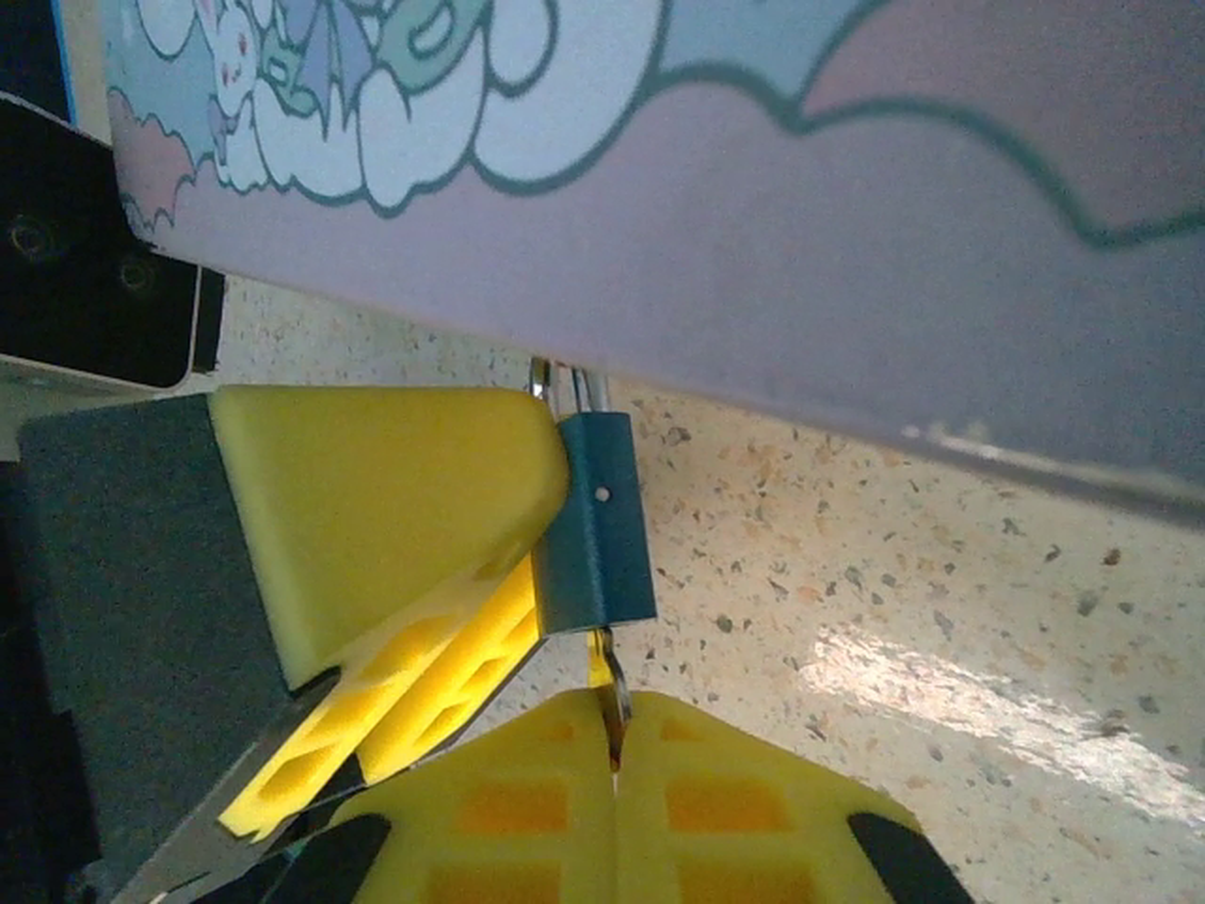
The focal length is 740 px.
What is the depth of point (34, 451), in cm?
9.1
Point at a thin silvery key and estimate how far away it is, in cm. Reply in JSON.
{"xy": [610, 692], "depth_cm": 8.7}
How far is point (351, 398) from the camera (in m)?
0.087
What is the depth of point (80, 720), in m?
0.085
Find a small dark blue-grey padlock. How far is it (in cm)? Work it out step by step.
Location: (601, 518)
Edges: (572, 415), (599, 628)
Apparent size = √((599 - 572)² + (628 - 415)²) = 215 px
True size ≈ 2.6 cm
Depth = focal length × true size / apparent size = 740 × 2.6 / 215 = 8.9 cm
